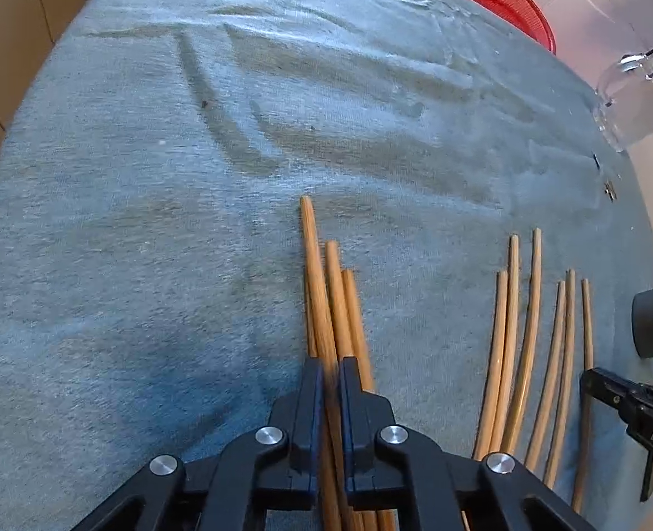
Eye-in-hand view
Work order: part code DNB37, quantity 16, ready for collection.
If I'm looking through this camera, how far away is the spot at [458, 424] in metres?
0.150 meters.
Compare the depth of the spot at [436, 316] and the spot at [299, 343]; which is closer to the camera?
The spot at [299, 343].
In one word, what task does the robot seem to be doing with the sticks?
Sorting
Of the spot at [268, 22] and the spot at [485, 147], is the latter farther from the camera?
Yes.
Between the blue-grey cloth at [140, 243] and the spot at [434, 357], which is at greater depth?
The spot at [434, 357].
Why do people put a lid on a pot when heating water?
A lid keeps the heat in, so the water boils sooner.
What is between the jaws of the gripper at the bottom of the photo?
Some thin wooden sticks
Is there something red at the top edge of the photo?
Yes, part of a red object shows at the top right.
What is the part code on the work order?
The part code is DNB37.
